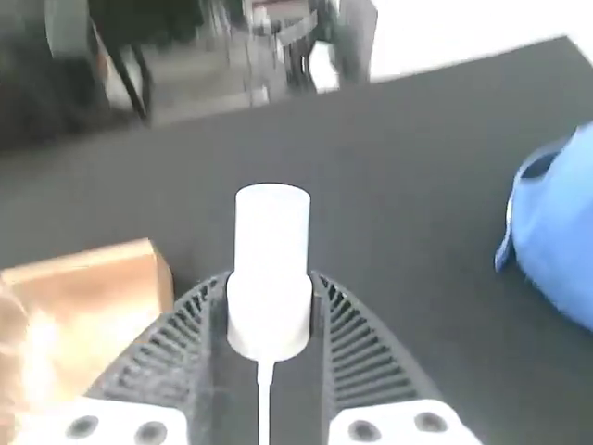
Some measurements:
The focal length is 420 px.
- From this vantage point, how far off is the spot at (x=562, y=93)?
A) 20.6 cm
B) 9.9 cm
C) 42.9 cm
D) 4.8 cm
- C
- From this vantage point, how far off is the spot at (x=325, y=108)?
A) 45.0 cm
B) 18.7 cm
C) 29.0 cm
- A
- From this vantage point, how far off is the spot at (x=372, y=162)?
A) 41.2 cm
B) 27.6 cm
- A
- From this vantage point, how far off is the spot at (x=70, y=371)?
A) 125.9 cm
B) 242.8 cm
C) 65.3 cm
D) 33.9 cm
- D
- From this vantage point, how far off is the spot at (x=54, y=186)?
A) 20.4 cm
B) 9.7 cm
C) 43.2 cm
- C
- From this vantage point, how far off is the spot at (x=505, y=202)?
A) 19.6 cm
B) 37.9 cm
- B
